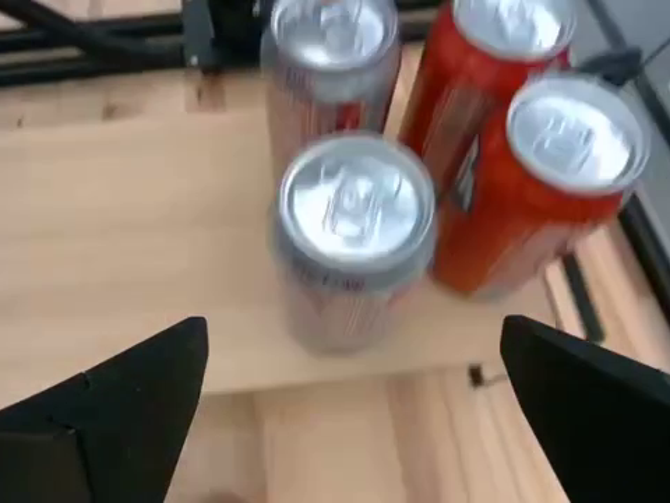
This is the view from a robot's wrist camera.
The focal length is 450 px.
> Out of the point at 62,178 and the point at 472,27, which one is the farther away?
Between the point at 62,178 and the point at 472,27, the one lying at greater depth is the point at 62,178.
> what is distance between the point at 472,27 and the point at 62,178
The actual distance between the point at 472,27 and the point at 62,178 is close to 0.27 meters.
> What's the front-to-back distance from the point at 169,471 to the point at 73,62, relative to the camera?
Depth-wise, the point at 73,62 exceeds the point at 169,471 by 0.42 meters.
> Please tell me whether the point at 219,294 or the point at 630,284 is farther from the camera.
From the camera's viewpoint, the farther of the point at 219,294 and the point at 630,284 is the point at 630,284.
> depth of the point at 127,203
The z-distance from the camera to the point at 127,203 is 0.30 meters.
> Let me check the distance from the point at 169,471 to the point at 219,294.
The segment joining the point at 169,471 and the point at 219,294 has a length of 0.20 meters.
